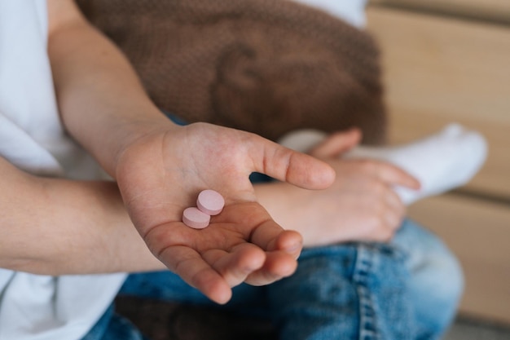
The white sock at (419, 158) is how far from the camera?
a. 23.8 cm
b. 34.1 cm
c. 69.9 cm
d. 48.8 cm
c
